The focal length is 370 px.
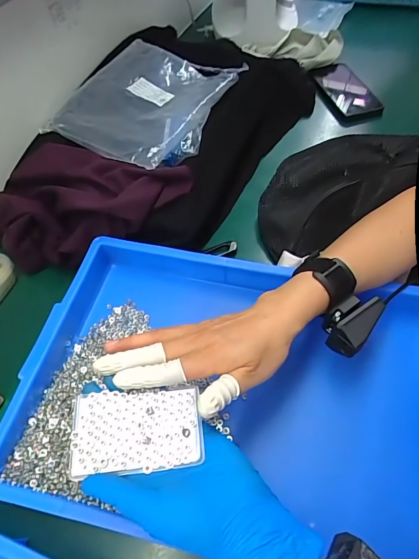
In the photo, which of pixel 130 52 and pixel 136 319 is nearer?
pixel 136 319

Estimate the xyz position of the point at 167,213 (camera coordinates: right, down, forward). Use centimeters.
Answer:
(-5.3, -8.4, 47.9)

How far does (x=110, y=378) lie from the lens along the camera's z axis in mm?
307

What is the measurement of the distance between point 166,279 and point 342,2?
0.849 m

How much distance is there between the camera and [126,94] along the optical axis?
580 millimetres

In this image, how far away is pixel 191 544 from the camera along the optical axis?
9.26 inches

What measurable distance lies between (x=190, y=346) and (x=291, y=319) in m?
0.092

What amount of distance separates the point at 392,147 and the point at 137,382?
0.453 m

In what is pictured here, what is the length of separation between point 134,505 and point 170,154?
1.399 ft

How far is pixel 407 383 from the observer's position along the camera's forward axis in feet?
1.364

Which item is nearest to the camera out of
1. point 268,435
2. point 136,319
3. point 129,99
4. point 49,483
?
point 49,483

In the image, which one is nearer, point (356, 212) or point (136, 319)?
point (136, 319)

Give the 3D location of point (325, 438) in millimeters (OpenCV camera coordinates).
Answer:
(122, 168, 394)

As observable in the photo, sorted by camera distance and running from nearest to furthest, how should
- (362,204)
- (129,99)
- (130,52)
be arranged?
(362,204) < (129,99) < (130,52)

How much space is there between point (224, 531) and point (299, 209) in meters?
0.378

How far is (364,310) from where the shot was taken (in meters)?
0.363

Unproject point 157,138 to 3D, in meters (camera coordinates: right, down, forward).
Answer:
(-0.074, -0.200, 0.531)

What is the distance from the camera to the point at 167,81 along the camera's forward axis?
61.9 centimetres

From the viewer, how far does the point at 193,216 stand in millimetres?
490

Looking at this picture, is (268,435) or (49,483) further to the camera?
(268,435)

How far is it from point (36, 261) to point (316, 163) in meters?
0.405

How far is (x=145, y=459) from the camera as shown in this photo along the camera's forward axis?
0.891 feet

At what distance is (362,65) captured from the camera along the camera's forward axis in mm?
902
